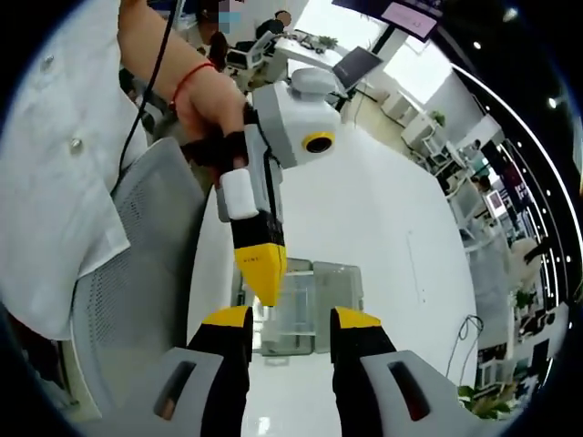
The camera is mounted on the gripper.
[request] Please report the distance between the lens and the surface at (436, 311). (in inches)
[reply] Approximately 17.5 inches.
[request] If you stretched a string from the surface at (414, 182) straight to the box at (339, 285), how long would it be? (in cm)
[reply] Approximately 71.9 centimetres.
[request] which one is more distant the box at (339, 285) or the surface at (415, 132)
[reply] The surface at (415, 132).
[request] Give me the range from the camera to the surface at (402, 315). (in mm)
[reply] Approximately 392 millimetres.
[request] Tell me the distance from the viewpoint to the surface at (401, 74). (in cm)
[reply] Approximately 314.0 centimetres.
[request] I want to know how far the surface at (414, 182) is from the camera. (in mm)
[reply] Approximately 769 millimetres.
